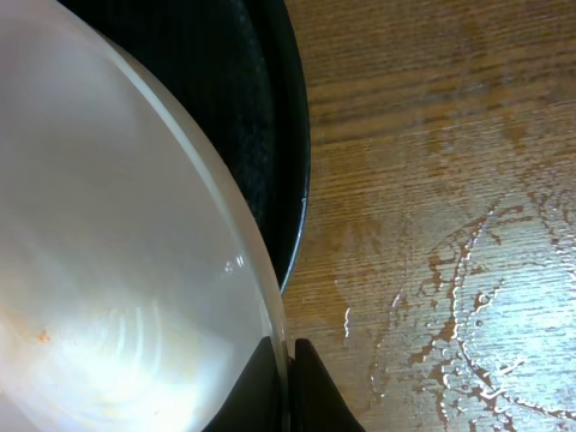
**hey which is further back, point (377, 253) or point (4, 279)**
Point (377, 253)

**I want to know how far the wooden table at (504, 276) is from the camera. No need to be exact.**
Approx. 20cm

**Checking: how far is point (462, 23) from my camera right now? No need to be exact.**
Approx. 18cm

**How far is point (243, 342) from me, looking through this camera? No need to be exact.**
Approx. 12cm

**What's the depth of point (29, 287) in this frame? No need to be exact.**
Approx. 14cm

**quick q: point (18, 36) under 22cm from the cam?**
Yep

